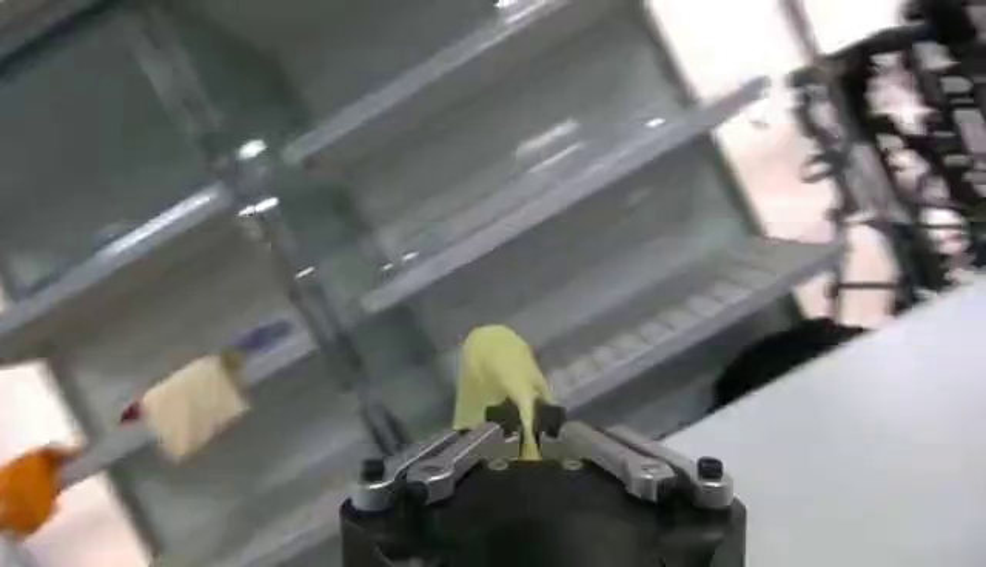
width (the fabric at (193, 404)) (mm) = 193
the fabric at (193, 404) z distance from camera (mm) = 1017
